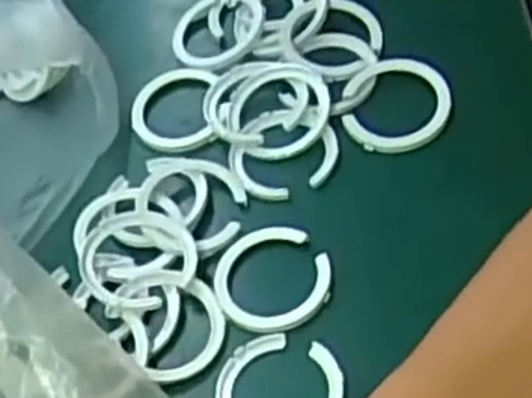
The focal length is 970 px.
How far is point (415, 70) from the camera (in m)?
0.45
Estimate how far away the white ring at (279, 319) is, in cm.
42.1
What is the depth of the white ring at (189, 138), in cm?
48.9
